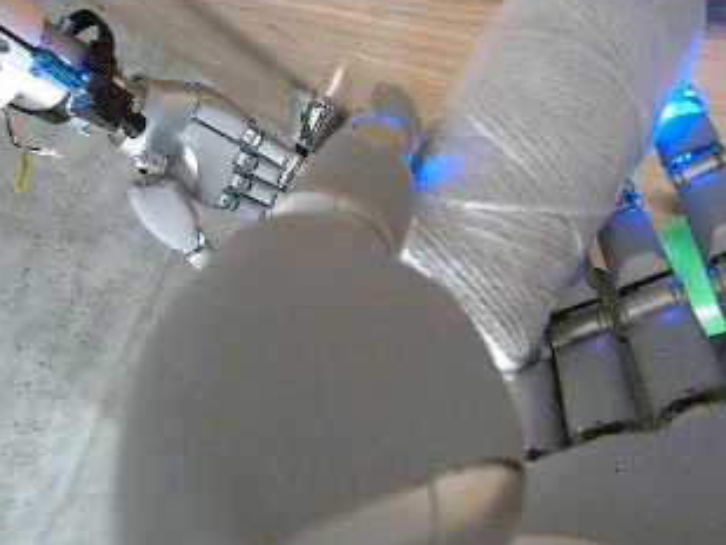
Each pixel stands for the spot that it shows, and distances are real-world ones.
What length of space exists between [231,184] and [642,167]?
1.197 ft

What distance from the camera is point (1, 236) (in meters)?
0.844

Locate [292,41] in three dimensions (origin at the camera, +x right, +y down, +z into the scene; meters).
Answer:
(-0.051, -0.171, 0.452)

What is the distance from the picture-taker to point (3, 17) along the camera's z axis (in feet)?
1.263

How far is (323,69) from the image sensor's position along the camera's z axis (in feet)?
1.565

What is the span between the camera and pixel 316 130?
0.609 m

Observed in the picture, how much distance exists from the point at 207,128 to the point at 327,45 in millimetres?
138

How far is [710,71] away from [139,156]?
42.5 centimetres

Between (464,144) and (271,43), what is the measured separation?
0.432 metres

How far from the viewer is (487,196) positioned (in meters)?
0.103

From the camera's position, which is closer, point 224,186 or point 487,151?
point 487,151

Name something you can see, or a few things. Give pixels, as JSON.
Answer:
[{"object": "spool", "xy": [565, 111]}]

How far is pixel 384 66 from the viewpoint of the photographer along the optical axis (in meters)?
0.377

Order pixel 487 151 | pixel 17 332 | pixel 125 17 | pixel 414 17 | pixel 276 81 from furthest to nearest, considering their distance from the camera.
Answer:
pixel 17 332, pixel 125 17, pixel 276 81, pixel 414 17, pixel 487 151

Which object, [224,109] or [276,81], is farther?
[276,81]

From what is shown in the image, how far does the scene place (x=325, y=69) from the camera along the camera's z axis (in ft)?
1.552

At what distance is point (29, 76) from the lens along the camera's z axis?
0.401m

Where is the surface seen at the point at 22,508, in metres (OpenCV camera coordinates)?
(-0.559, 0.371, 0.997)
